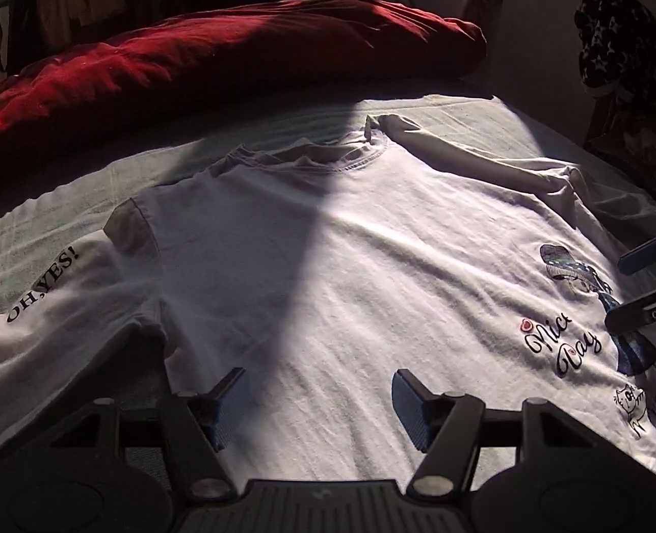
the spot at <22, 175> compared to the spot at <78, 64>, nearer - the spot at <22, 175>
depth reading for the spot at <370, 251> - 28.6 centimetres
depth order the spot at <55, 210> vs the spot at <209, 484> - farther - the spot at <55, 210>
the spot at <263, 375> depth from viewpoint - 20.8 centimetres
